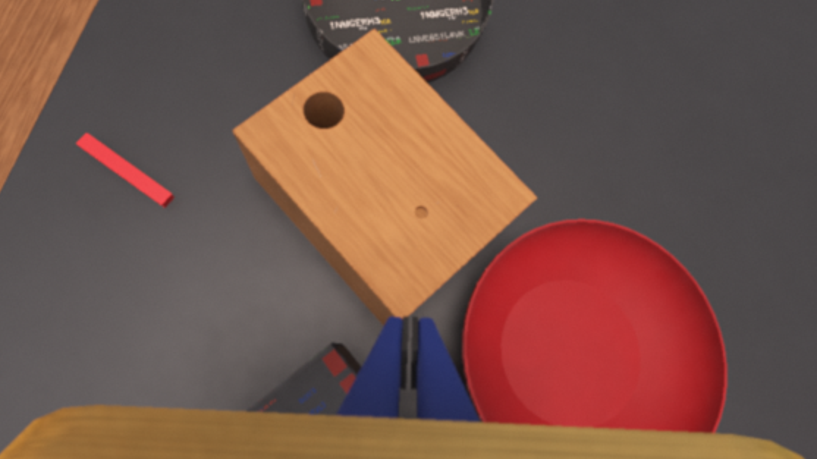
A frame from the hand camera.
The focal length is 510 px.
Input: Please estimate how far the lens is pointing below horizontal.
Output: 74 degrees
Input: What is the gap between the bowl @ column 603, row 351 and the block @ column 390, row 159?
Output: 0.4 in
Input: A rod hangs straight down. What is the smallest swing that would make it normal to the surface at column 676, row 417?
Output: 44 degrees
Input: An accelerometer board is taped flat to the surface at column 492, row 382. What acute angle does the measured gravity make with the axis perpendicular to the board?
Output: 30 degrees
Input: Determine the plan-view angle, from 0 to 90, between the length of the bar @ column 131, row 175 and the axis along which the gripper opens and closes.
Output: 32 degrees
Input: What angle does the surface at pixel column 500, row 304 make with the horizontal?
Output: 28 degrees
